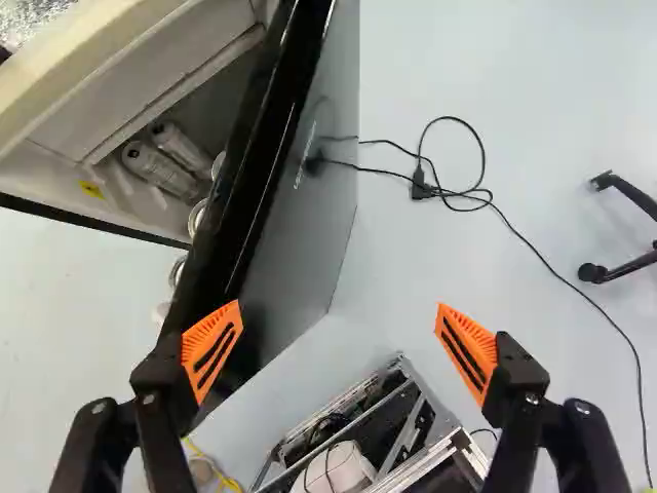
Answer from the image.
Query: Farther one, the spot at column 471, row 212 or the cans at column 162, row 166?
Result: The more distant is the spot at column 471, row 212.
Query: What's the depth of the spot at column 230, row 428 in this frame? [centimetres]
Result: I'd estimate 89.3 centimetres.
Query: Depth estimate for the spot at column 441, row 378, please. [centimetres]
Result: The spot at column 441, row 378 sits about 88.8 centimetres away.
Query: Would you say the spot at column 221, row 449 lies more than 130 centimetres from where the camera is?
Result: no
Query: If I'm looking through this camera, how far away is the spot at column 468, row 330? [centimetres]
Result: I'd estimate 14.4 centimetres.
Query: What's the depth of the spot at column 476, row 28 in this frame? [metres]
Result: Estimated at 1.071 metres.
